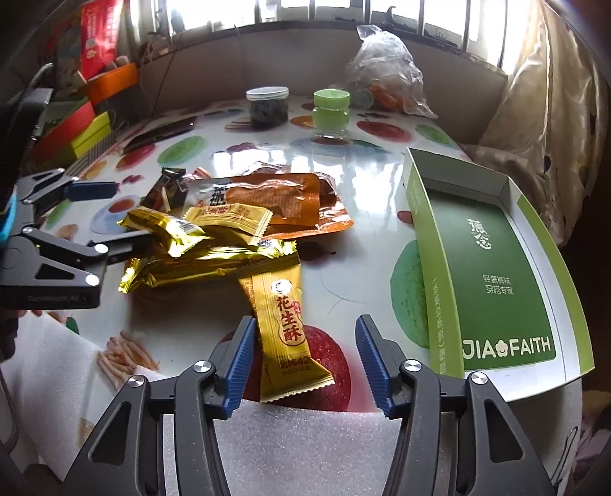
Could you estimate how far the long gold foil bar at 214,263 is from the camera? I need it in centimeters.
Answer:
14.0 cm
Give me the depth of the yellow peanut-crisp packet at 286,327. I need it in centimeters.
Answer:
11.6 cm
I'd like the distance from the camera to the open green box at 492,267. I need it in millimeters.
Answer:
154 mm
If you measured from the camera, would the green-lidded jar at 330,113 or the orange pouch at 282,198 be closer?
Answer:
the orange pouch
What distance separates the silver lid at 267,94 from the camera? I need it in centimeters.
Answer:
29.5 cm
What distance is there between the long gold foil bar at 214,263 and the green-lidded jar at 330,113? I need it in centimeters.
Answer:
26.8 cm
